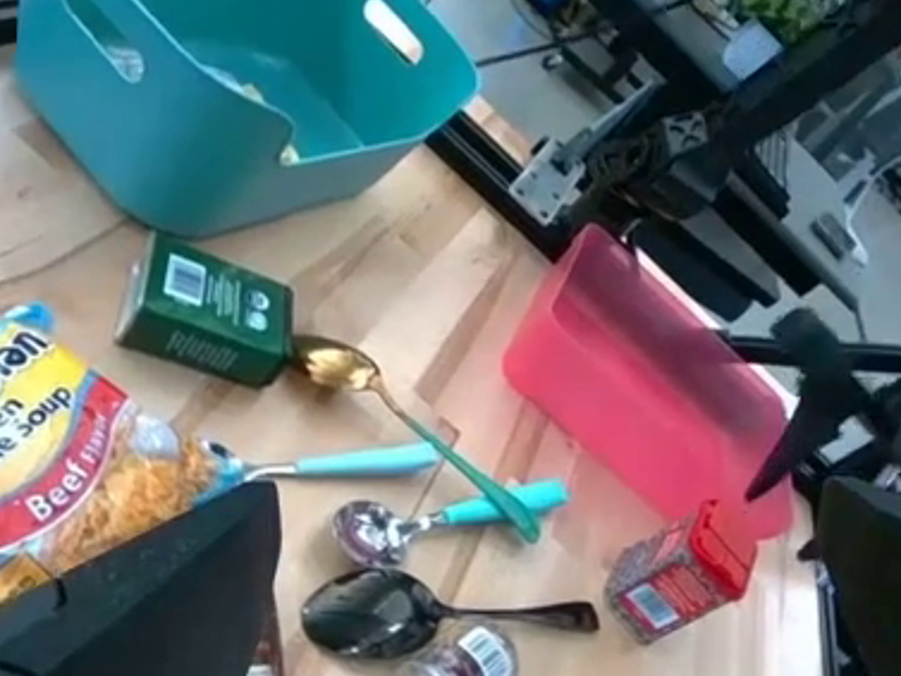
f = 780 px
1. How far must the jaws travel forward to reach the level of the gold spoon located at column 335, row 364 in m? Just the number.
0.325
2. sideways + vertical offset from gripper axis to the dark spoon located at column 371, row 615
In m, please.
0.065 left, then 0.181 down
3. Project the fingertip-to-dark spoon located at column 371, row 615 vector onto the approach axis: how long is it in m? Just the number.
0.215
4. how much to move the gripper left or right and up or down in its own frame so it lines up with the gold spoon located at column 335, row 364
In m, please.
0.096 left, then 0.091 down
